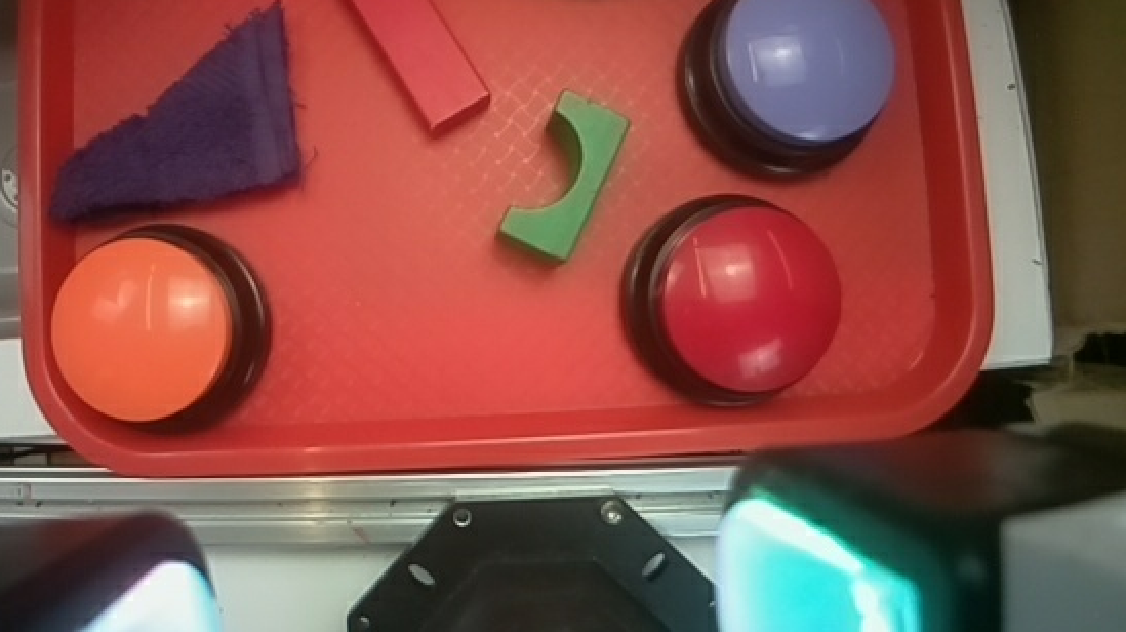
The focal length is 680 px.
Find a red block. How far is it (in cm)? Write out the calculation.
Location: (403, 25)
Endpoints: (375, 46), (434, 9)
Apparent size = √((434 - 375)² + (46 - 9)²) = 70 px
Physical size ≈ 2.9 cm
Distance = focal length · physical size / apparent size = 680 · 2.9 / 70 = 28.2 cm
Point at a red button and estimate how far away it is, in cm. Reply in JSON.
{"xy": [741, 292], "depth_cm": 25.0}
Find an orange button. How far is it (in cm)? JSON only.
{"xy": [148, 327], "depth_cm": 24.9}
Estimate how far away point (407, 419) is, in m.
0.282
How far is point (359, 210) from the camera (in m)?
0.285
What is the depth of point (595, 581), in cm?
24.1
